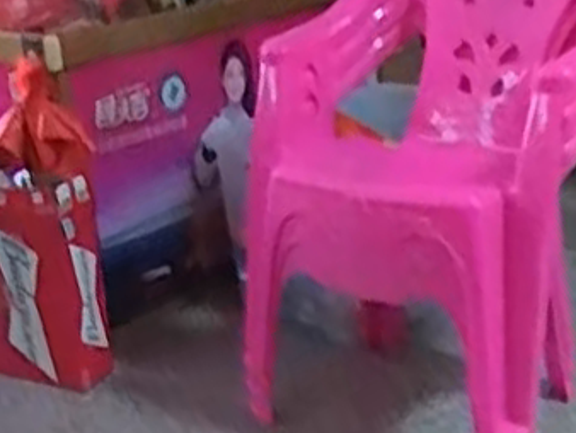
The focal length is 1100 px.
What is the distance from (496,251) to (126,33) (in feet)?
3.09

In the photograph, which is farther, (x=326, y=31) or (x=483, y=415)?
(x=326, y=31)

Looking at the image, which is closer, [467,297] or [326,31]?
[467,297]

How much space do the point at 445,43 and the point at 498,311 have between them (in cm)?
45.7

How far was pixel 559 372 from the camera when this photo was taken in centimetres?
169.1

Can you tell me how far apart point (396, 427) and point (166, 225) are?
2.242 ft

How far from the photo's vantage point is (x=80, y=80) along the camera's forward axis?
210.9 cm

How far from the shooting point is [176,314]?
225.5cm

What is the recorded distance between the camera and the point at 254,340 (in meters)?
1.89

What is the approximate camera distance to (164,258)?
240.3 centimetres

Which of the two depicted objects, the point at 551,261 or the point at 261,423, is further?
the point at 261,423

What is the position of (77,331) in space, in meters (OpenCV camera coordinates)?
(-0.421, 0.229, 2.171)

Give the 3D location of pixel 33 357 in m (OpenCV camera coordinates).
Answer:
(-0.523, 0.287, 2.223)

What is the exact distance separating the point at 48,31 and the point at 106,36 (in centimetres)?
13.9

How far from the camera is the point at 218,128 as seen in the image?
7.609 feet

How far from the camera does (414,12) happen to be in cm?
187.6

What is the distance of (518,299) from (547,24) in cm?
47.3

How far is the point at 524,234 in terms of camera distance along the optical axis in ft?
5.25

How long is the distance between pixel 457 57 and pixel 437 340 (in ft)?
1.59

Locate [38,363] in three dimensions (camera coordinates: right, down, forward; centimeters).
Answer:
(-50.4, 29.6, 218.5)

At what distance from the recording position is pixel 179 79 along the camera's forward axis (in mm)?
2233
